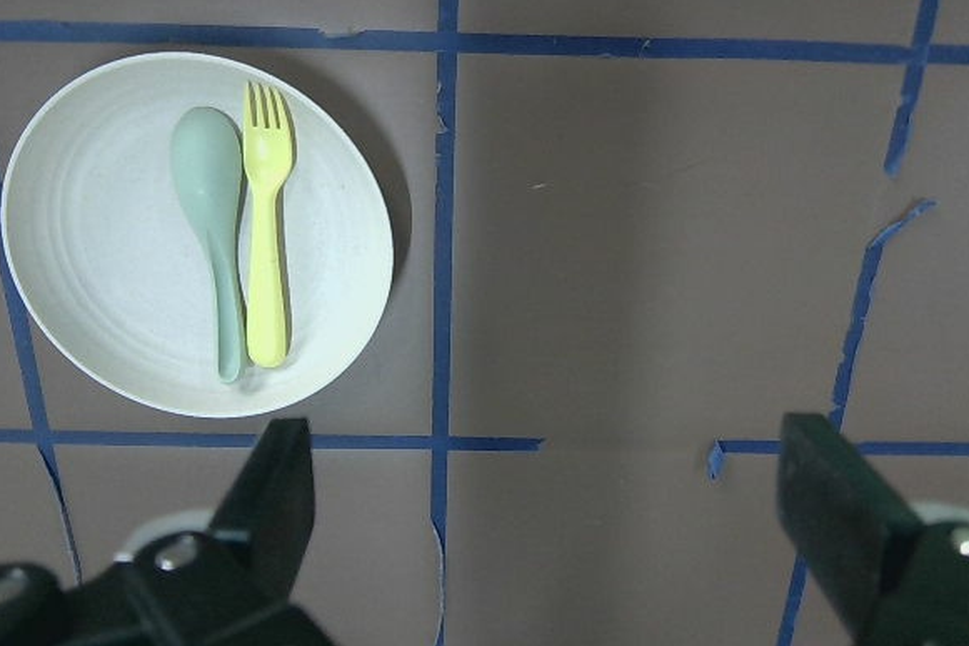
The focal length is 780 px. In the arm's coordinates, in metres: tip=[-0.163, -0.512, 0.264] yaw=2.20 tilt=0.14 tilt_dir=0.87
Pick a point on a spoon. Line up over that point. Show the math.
Spoon: pixel (204, 147)
Where the gripper would land: (502, 149)
Gap right in the image ≈ -0.152 m
Gap up in the image ≈ 0.008 m
Image right, in the arm's axes = (cos(yaw), sin(yaw)) = (cos(2.20), sin(2.20)) = (-0.589, 0.808)
Image up, in the arm's axes = (-sin(yaw), cos(yaw)) = (-0.808, -0.589)
Move = gap right × image right + gap up × image up = -0.152 × (-0.589, 0.808) + 0.008 × (-0.808, -0.589) = (0.083, -0.128) m
New position = tip + move = (-0.163, -0.512) + (0.083, -0.128) = (-0.080, -0.640) m
Length of the move = √(0.083² + (-0.128)²) = 0.153 m
Already lined up (within 0.02 m)? 0.153 ≥ 0.02, so no
